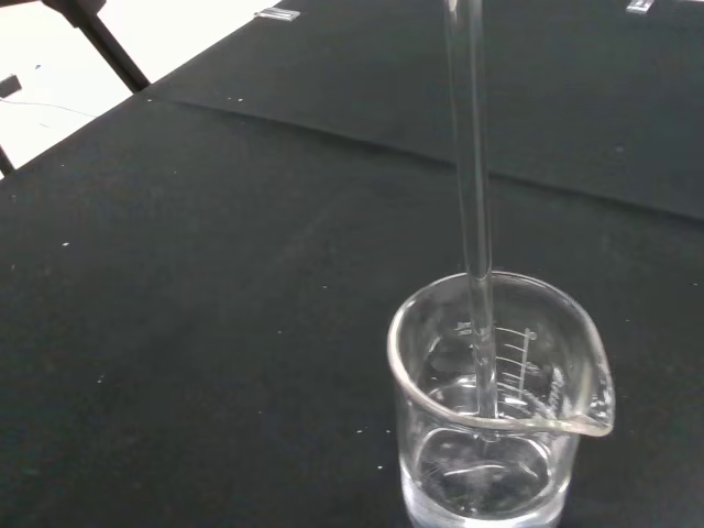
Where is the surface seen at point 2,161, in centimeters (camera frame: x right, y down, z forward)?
(-52.1, -15.4, 100.3)

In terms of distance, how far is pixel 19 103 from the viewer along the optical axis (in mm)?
2178

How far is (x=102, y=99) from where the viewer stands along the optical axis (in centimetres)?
213.7

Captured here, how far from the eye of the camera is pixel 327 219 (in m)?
0.427

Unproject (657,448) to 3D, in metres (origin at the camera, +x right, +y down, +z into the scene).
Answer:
(0.129, 0.078, 0.290)

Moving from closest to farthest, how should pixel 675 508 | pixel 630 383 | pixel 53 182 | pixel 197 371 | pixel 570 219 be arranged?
1. pixel 675 508
2. pixel 630 383
3. pixel 197 371
4. pixel 570 219
5. pixel 53 182

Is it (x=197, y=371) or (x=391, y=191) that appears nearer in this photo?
(x=197, y=371)

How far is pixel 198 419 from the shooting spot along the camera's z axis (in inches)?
12.68

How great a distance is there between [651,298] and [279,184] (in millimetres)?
244

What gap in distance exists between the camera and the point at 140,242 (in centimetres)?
42.7

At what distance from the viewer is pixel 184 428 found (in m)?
0.320

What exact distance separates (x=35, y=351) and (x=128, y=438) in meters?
0.088

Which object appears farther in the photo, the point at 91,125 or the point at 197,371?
the point at 91,125

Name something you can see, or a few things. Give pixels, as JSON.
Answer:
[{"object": "beaker", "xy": [499, 406]}, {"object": "glass rod", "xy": [475, 166]}]

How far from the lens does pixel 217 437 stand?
31.4 centimetres

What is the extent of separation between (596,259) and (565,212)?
0.044 m

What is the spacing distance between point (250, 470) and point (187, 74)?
41.1 cm

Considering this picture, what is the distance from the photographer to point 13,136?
2.028 meters
